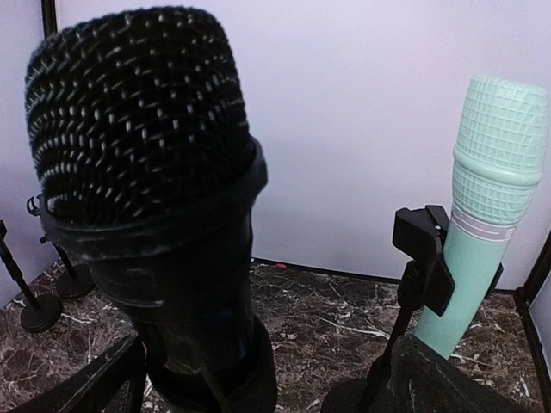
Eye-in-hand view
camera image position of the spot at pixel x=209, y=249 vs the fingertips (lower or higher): Higher
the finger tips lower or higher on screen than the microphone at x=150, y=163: Lower
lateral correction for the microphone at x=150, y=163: Left
